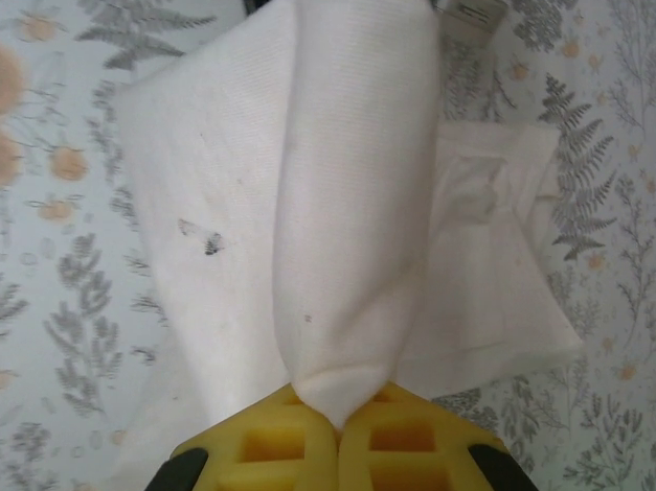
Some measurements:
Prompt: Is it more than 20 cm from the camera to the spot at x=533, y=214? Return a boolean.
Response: true

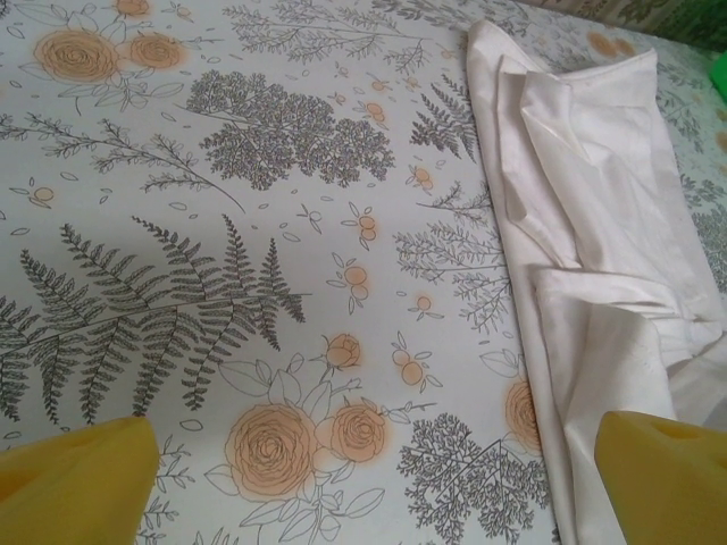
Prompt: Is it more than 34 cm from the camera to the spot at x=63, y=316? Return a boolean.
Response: false

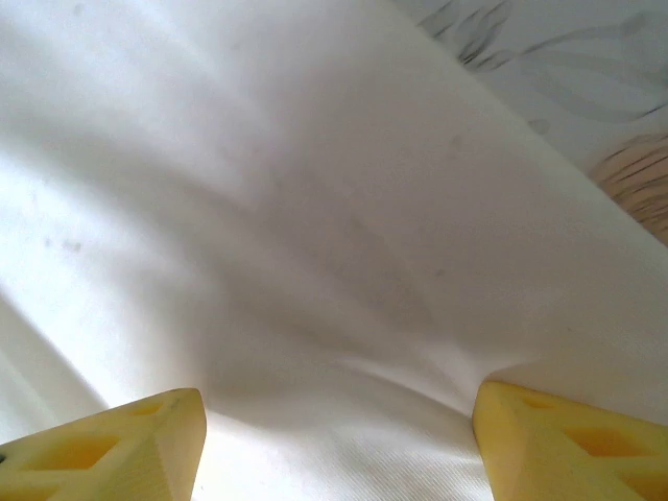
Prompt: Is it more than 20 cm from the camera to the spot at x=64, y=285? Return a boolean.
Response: false

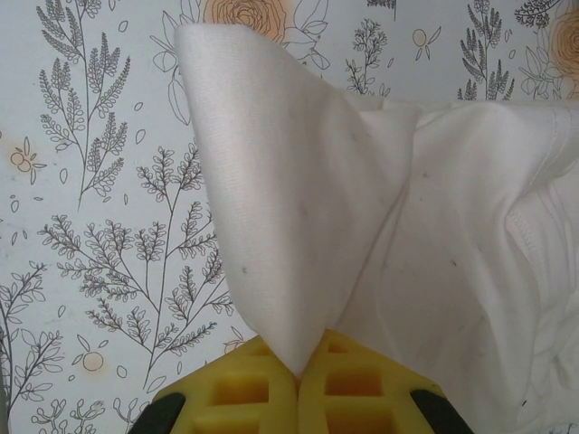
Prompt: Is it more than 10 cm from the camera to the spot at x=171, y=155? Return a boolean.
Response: true

